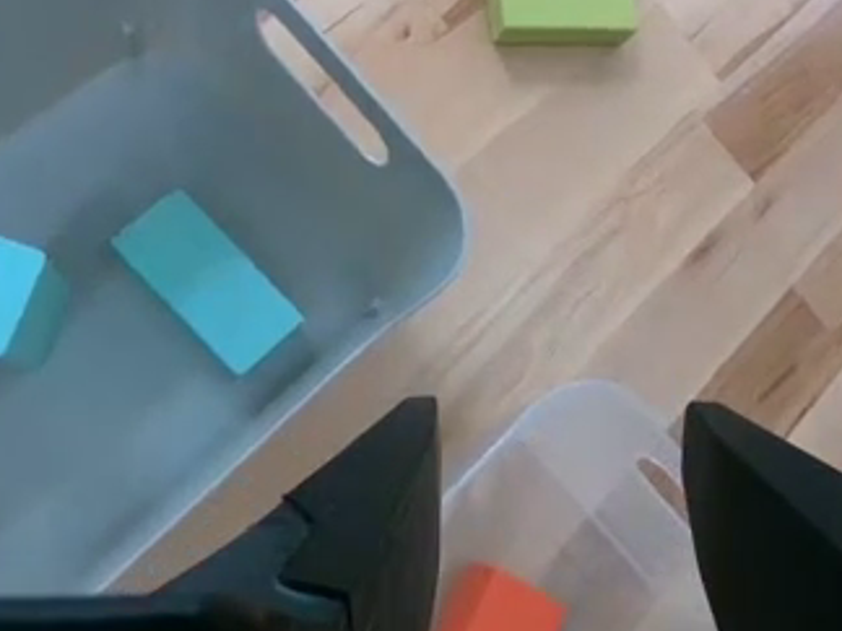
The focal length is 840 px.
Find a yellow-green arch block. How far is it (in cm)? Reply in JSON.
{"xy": [560, 3], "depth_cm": 34.4}
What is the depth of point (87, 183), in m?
0.283
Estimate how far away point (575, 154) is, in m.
0.352
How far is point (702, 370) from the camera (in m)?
0.357
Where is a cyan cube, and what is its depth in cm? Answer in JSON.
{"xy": [11, 307], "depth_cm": 21.8}
